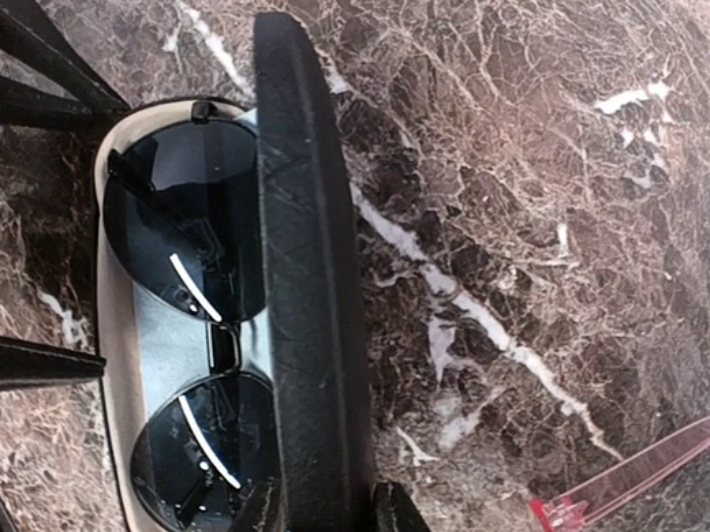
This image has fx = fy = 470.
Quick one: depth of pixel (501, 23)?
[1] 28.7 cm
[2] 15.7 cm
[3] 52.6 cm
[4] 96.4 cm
[2] 15.7 cm
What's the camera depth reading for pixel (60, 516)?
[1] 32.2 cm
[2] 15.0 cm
[2] 15.0 cm
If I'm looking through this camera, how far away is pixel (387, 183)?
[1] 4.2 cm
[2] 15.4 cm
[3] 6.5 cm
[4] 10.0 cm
[2] 15.4 cm
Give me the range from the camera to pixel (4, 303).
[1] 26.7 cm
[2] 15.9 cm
[2] 15.9 cm
